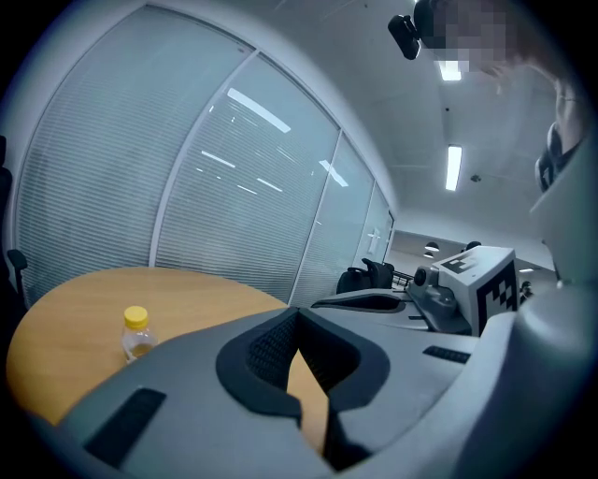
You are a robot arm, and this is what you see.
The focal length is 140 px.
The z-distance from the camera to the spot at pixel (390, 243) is 3.418 m.
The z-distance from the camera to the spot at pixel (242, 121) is 0.719 m.
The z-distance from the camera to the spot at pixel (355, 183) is 1.683 m.
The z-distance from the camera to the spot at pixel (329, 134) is 1.220 m.
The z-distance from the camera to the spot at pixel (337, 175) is 1.418 m.
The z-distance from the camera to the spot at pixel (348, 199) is 1.653 m.
